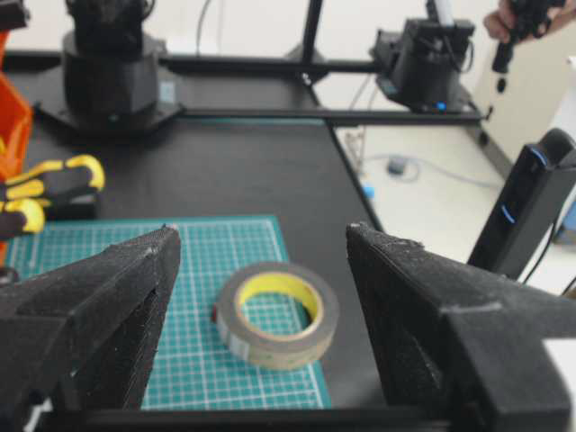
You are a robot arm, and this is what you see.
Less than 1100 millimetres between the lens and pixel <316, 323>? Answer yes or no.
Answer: Yes.
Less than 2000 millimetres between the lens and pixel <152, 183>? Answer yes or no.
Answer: Yes.
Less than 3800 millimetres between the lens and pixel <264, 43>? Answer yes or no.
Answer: Yes.
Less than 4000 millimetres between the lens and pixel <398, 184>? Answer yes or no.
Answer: Yes.
